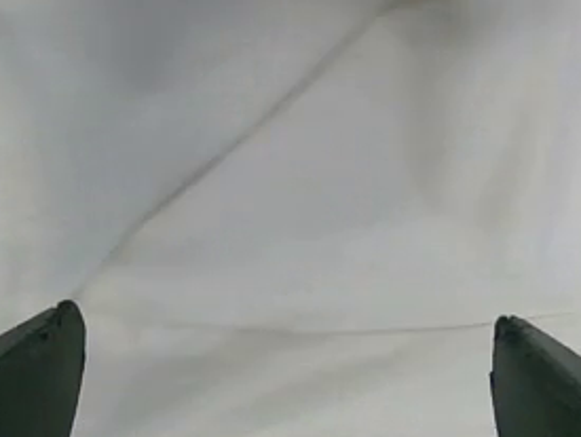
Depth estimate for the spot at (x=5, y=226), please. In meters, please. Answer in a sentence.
Seen from the camera, the spot at (x=5, y=226) lies at a depth of 0.229 meters.
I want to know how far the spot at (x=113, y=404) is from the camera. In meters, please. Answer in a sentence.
The distance between the lens and the spot at (x=113, y=404) is 0.285 meters.
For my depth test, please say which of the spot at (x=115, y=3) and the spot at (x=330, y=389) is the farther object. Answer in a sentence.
Of the spot at (x=115, y=3) and the spot at (x=330, y=389), the one farther from the camera is the spot at (x=330, y=389).
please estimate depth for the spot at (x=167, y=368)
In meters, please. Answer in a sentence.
From the viewpoint of this photo, the spot at (x=167, y=368) is 0.281 meters away.
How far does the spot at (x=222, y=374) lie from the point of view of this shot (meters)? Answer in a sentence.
In this image, the depth of the spot at (x=222, y=374) is roughly 0.289 meters.
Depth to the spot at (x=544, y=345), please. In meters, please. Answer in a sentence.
The z-distance from the camera to the spot at (x=544, y=345) is 0.124 meters.
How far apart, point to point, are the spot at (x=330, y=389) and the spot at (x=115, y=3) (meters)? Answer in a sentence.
A string stretched from the spot at (x=330, y=389) to the spot at (x=115, y=3) would measure 0.169 meters.
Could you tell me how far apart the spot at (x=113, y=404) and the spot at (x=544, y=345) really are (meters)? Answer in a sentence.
distance from the spot at (x=113, y=404) to the spot at (x=544, y=345) is roughly 0.194 meters
